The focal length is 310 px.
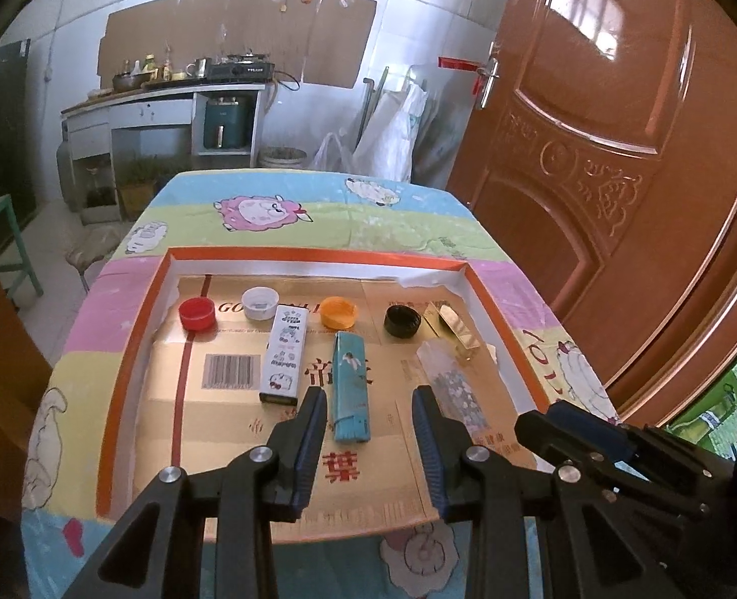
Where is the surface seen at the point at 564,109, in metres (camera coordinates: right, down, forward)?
(0.457, -0.455, 0.519)

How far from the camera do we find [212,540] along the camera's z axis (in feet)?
0.37

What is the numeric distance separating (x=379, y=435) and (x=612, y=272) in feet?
1.85

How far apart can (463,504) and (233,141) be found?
1722mm

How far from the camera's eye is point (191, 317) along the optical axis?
0.21m

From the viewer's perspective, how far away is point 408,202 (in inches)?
19.85

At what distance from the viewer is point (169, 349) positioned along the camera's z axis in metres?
0.19

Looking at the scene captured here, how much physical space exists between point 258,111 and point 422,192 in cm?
117.7

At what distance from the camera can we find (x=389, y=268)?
0.993 feet

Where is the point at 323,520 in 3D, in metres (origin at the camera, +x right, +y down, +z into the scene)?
(-0.026, 0.123, 0.140)

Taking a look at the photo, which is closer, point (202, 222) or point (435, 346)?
point (435, 346)

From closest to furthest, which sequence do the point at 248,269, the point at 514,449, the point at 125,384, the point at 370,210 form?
the point at 125,384, the point at 514,449, the point at 248,269, the point at 370,210

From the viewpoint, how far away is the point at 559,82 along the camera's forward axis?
0.51m

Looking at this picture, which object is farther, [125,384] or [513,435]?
[513,435]

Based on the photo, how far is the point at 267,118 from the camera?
1.58 metres

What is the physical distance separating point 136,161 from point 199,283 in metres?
1.82

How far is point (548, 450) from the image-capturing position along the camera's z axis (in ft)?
0.35

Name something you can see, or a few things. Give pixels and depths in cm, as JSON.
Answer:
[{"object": "orange-rimmed tray", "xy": [133, 346], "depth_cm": 16.5}]
